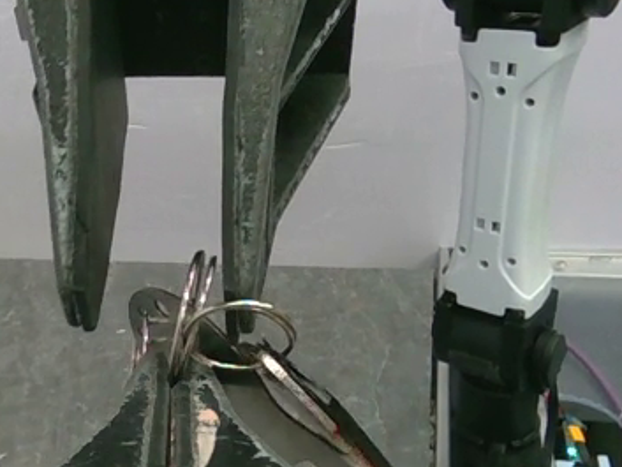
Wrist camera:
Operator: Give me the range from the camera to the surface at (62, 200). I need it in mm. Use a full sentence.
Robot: The distance between the camera and the surface at (62, 200) comes out to 121 mm.
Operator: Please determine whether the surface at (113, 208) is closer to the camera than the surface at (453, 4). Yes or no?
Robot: yes
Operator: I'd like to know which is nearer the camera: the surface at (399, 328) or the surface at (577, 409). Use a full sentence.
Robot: Comparing the surface at (399, 328) and the surface at (577, 409), the smaller distance from the camera belongs to the surface at (577, 409).
